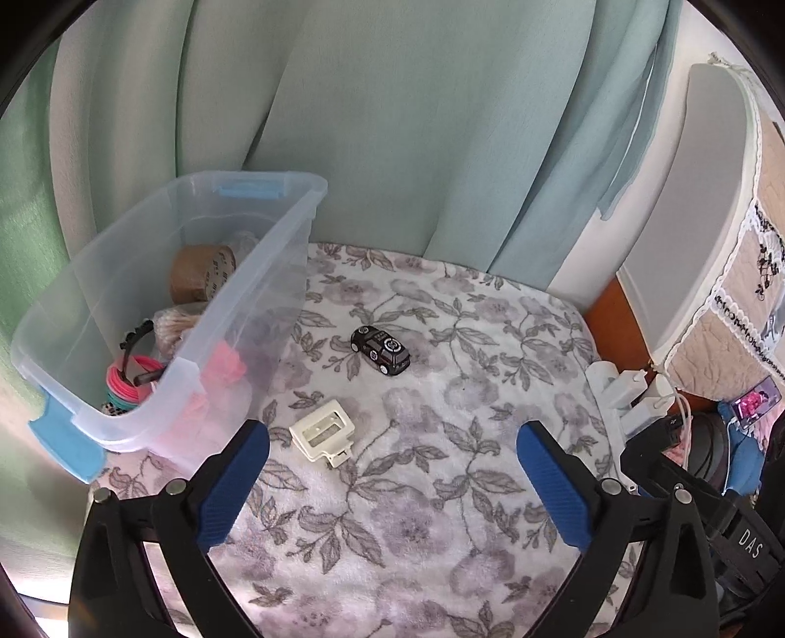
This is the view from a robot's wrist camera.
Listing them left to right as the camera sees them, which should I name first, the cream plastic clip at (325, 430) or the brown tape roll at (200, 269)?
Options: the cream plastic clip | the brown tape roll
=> the brown tape roll
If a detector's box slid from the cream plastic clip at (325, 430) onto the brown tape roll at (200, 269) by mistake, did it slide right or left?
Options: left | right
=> left
